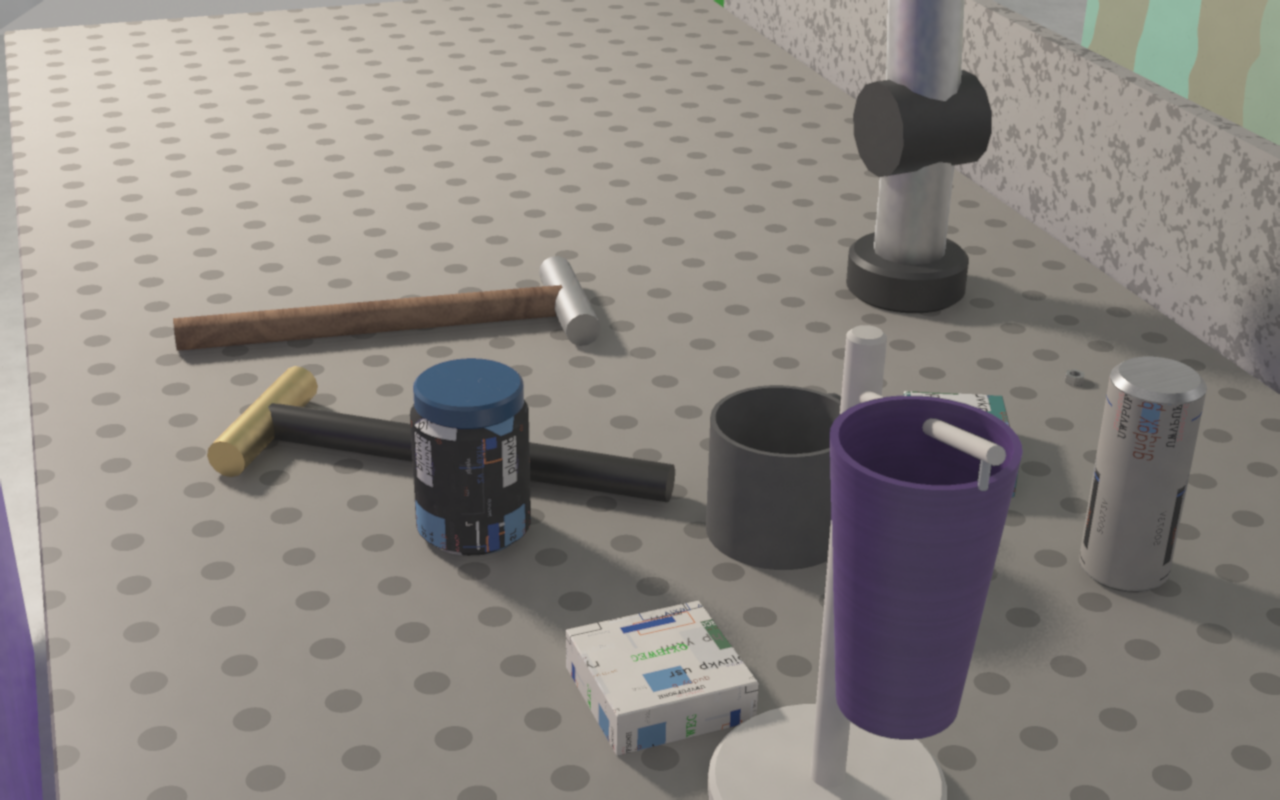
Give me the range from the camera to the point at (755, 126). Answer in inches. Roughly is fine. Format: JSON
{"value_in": 67}
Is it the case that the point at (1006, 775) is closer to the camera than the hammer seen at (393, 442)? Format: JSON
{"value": true}
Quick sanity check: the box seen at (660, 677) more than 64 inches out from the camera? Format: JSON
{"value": false}
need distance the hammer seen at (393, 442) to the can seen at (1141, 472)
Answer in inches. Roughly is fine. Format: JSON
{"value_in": 19}
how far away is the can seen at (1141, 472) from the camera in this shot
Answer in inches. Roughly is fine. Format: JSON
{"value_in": 37}
